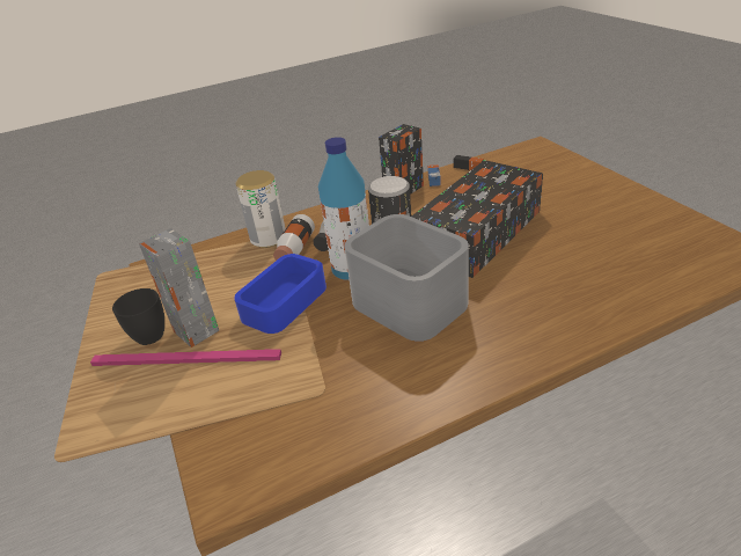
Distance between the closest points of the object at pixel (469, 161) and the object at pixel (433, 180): 1.6 in
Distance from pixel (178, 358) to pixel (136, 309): 4.7 in
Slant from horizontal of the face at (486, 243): 90 deg
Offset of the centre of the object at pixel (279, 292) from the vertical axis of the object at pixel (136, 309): 8.0 in
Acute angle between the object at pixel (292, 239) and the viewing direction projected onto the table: 19 deg
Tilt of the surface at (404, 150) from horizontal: 90 deg
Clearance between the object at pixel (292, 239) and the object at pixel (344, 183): 2.4 in
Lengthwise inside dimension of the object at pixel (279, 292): 4.7 in
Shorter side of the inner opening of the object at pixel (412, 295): 4.2 in
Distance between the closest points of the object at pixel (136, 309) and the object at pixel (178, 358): 0.8 in
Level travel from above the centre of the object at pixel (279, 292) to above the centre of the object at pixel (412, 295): 7.6 in
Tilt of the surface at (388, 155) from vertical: 0 deg
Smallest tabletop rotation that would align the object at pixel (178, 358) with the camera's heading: 83 deg
